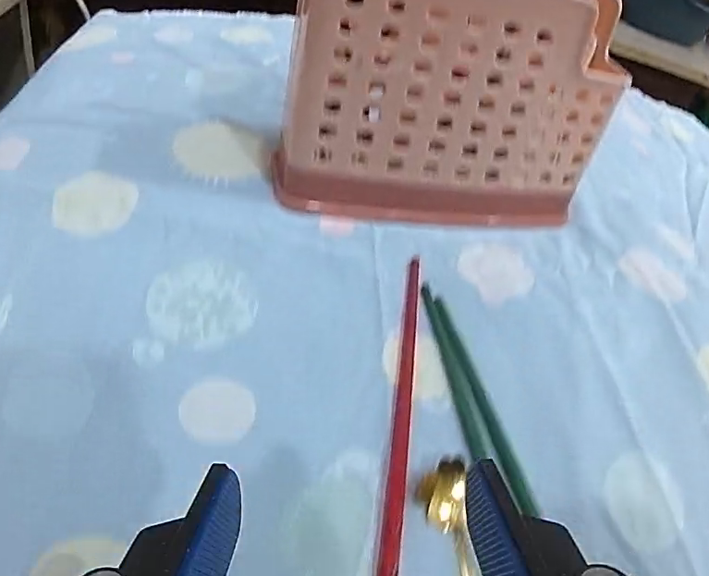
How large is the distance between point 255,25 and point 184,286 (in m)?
0.34

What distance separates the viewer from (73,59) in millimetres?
395

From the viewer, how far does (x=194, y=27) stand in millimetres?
463

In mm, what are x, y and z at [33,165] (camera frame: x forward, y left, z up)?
(293, 189, 75)

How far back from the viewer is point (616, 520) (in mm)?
206

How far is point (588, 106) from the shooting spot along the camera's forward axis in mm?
284

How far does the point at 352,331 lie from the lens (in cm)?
25.3

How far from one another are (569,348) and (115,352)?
0.21 metres

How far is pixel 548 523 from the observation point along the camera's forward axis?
9.0 centimetres

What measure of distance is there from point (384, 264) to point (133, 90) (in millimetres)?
228

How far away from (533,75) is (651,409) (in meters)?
0.17

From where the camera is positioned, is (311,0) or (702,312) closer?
(311,0)

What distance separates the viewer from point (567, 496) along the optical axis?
21.1 cm

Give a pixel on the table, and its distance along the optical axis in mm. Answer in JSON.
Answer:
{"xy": [72, 373], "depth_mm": 212}

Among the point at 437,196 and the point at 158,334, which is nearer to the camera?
the point at 158,334

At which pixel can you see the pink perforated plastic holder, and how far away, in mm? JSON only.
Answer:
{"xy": [442, 95], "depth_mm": 264}

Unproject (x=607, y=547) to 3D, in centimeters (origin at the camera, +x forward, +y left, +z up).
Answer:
(19.7, -10.4, -10.4)

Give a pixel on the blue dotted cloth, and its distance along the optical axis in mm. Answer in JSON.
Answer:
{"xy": [72, 299], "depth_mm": 236}

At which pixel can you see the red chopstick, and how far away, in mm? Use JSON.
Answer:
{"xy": [391, 511], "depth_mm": 196}

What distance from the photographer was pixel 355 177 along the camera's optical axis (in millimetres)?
295

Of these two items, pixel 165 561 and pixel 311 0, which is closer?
pixel 165 561
